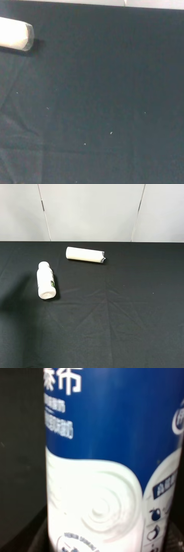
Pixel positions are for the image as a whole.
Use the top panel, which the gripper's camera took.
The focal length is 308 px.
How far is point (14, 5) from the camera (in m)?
0.642
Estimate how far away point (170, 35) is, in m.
0.586
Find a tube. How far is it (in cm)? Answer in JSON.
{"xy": [2, 35], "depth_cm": 53.4}
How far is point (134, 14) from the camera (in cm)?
62.9
